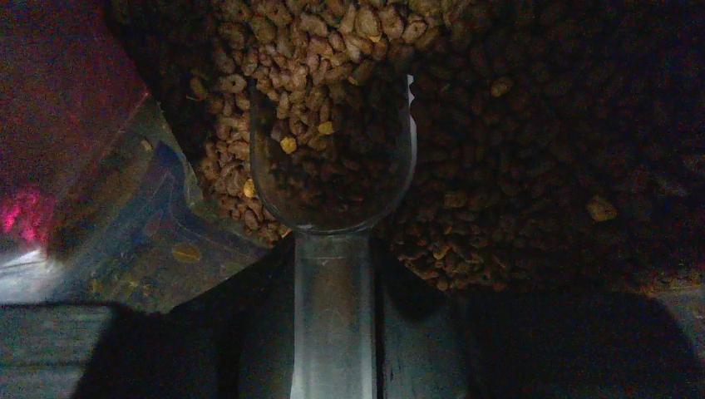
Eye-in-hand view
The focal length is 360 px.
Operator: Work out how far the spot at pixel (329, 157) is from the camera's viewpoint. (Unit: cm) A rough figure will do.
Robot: 13
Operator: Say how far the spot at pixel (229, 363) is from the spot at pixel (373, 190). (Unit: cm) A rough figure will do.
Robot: 7
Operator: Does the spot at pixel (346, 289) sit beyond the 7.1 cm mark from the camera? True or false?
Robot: True
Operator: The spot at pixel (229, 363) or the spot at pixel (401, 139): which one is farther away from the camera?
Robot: spot at pixel (401, 139)
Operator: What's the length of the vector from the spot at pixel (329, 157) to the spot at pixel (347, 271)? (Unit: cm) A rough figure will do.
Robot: 4
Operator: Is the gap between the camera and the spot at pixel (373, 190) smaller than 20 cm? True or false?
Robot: True
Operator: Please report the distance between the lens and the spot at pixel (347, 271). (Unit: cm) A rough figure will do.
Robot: 12
